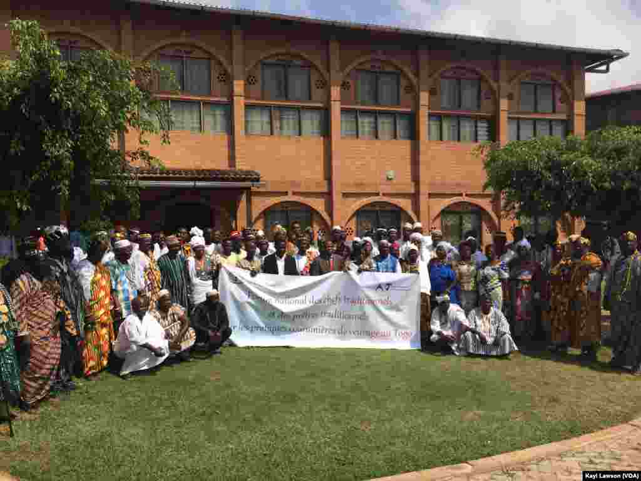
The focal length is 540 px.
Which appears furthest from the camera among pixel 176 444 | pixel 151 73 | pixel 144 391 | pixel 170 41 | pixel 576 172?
pixel 170 41

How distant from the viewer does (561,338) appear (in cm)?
838

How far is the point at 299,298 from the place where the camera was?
8.59 meters

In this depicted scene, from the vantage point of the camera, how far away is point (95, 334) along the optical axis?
21.8ft

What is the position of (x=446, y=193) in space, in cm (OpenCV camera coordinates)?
(457, -171, 1950)

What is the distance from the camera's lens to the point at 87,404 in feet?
18.8

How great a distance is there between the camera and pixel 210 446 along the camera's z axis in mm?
4797

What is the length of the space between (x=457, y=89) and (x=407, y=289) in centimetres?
1332

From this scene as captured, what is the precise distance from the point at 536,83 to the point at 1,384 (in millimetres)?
20413

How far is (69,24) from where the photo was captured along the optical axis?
50.9ft

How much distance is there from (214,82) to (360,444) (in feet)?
47.7

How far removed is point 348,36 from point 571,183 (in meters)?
9.86

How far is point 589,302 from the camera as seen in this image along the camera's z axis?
8.06m

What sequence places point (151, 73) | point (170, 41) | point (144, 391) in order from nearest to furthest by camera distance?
1. point (144, 391)
2. point (151, 73)
3. point (170, 41)

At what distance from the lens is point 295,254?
9352 mm

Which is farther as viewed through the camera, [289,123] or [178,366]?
[289,123]

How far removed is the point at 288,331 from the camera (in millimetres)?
8562

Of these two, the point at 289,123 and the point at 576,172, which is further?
the point at 289,123

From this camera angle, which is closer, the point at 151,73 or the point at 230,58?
the point at 151,73

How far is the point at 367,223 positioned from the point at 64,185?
1307 cm

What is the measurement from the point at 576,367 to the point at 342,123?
12639mm

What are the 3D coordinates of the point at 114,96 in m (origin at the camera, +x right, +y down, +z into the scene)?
(-2.81, -1.96, 7.36)

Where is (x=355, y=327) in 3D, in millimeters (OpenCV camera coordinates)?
(565, 1395, 8594)
